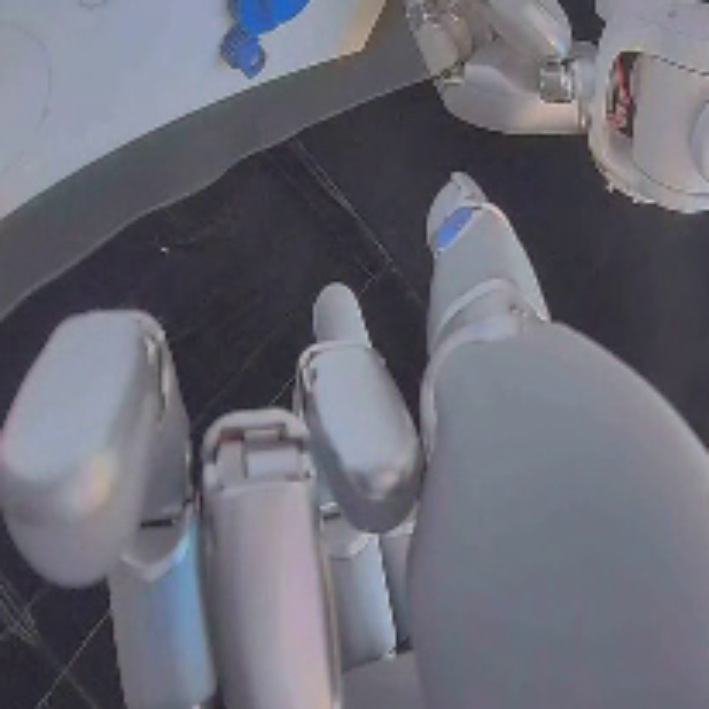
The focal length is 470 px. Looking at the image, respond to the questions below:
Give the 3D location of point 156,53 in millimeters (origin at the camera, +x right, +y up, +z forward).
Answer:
(-108, 122, 218)

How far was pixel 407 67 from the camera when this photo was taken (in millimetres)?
522

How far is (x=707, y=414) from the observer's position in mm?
988

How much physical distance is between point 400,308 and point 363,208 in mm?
204

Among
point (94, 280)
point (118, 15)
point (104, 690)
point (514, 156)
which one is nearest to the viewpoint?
point (118, 15)

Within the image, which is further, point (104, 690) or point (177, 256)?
point (177, 256)

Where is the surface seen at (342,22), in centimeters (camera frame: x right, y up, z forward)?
(-1.9, 20.9, 33.8)

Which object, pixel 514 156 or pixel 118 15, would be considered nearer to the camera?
pixel 118 15

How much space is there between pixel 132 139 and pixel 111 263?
1.961 ft

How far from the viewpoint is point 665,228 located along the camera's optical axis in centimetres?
86.3

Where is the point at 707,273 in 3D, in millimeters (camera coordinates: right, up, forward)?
(809, 162, 862)

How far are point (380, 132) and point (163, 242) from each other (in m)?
0.482

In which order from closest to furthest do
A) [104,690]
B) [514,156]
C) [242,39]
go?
1. [242,39]
2. [104,690]
3. [514,156]

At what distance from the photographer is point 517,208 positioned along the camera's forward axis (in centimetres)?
95.7

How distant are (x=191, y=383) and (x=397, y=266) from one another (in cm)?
52.0

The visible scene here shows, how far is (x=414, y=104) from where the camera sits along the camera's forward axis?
0.934 meters

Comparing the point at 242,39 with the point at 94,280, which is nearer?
the point at 242,39

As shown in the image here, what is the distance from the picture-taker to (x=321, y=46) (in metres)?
0.346

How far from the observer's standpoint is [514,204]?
0.953m

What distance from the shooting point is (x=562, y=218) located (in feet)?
3.079

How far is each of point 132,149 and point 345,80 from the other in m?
0.239

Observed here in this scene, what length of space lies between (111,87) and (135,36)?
2.5 centimetres

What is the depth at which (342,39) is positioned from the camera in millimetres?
360
